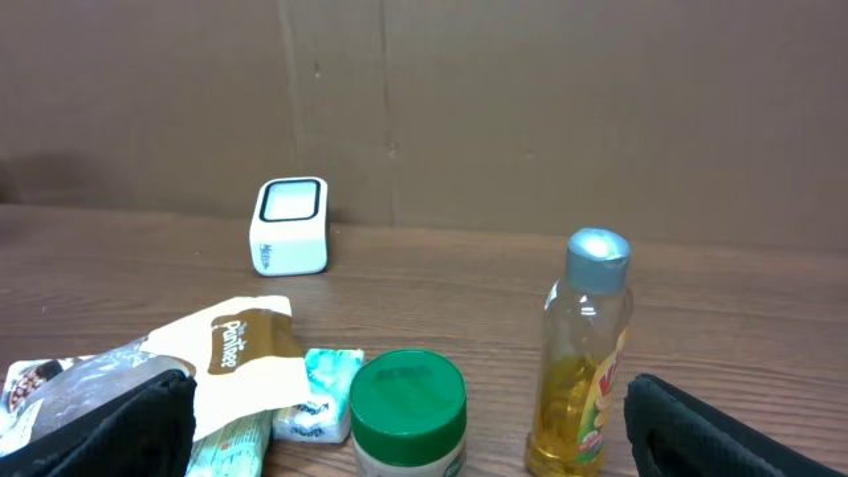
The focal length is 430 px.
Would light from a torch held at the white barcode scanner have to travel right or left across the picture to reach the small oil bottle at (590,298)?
right
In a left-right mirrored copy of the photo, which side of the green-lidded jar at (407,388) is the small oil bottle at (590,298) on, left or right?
left
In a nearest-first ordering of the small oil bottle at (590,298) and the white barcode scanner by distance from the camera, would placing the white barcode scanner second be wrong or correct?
correct
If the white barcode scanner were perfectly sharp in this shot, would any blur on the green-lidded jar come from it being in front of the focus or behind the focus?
in front of the focus
